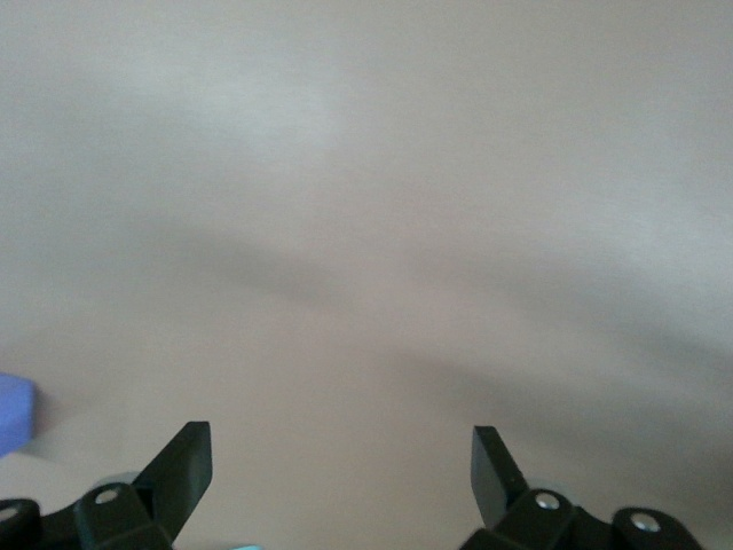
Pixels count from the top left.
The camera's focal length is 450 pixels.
Along the viewing direction, how far away is point x=396, y=507? Measure in centimetres. 35.2 cm
What is the true 3D distance from point x=167, y=236 to point x=179, y=371? Measure in centimetres. 10.8 cm
i need the depth for point x=627, y=366
Measure in centimetres. 30.9 cm
Point x=396, y=507 is how far from point x=627, y=324? Measure in centimetres. 22.1 cm
Give me the range from the camera to point x=167, y=236. Measure in centimetres. 33.2 cm
Point x=525, y=124 — depth? Measure in centimetres. 28.7 cm
